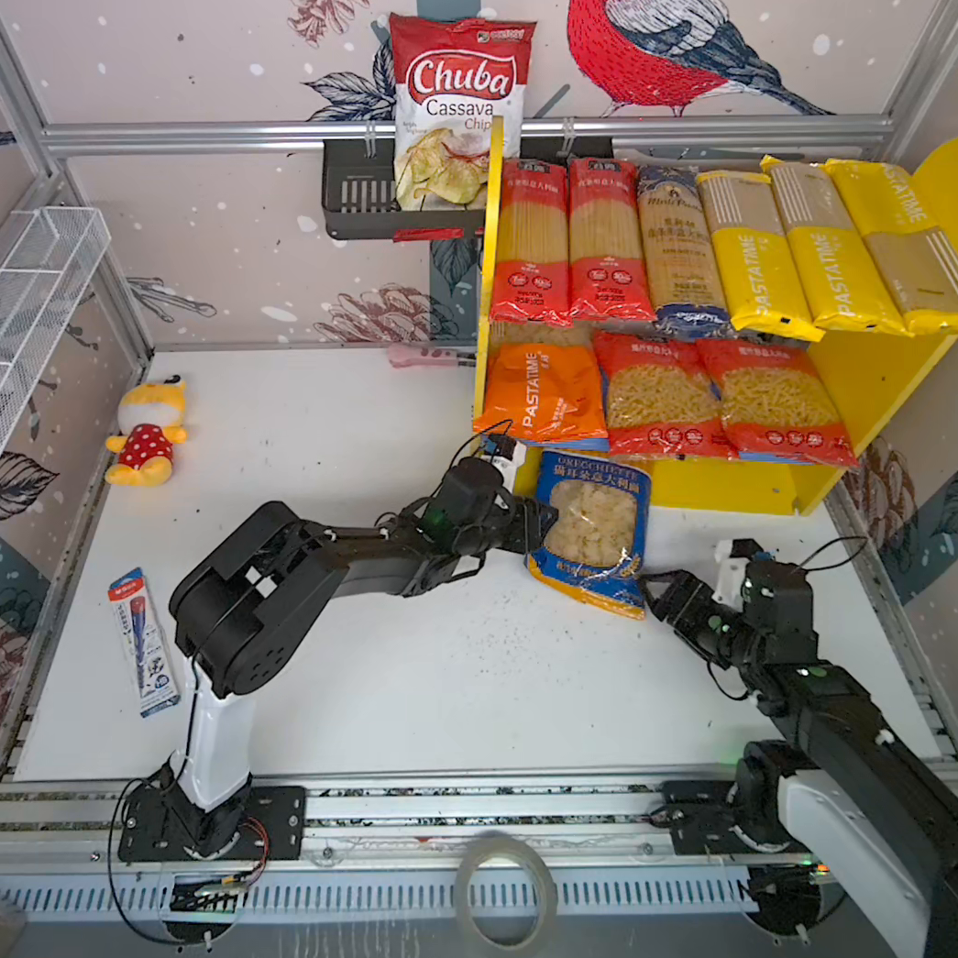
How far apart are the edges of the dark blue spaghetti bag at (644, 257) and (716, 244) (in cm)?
8.6
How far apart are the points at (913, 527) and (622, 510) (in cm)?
40.2
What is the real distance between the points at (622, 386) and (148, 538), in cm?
73.0
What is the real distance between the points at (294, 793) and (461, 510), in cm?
38.1
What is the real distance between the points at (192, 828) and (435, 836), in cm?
26.7
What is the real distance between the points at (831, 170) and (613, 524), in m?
0.535
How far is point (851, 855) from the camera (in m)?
0.547
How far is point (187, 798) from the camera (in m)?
0.630
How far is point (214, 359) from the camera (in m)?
1.222
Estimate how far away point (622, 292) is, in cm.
67.7
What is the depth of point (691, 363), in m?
0.962
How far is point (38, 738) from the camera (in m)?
0.815
